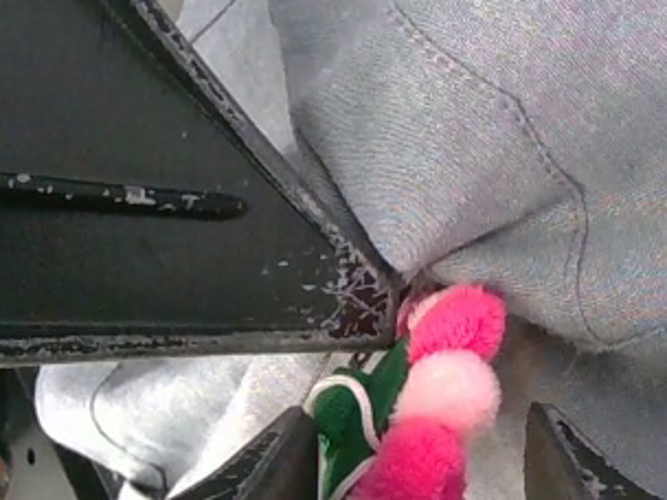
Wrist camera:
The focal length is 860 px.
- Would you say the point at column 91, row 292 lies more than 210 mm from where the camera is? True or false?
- false
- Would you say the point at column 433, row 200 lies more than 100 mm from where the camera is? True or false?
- true
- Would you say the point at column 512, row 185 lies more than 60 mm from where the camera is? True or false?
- true
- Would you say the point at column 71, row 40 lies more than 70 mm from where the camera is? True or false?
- true
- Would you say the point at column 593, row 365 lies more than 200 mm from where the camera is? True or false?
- false
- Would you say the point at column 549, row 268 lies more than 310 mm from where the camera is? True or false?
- false
